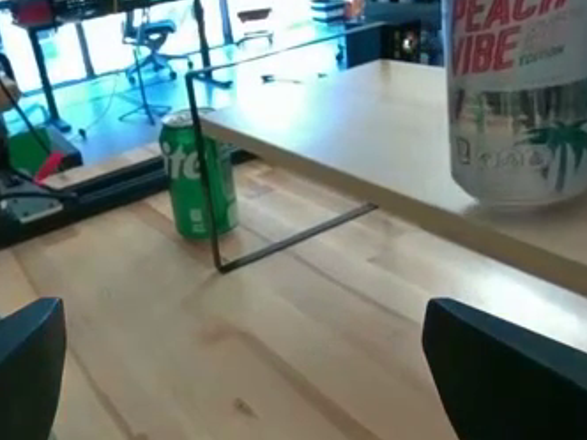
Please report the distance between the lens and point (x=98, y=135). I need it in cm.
About 353.2 cm from the camera.
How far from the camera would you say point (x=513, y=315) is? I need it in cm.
About 43.4 cm.
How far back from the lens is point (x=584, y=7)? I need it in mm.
It's 214 mm away.
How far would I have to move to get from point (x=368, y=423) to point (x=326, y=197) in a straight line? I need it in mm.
They're about 324 mm apart.
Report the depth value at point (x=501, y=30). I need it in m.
It's 0.220 m away.
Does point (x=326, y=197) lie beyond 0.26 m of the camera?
Yep
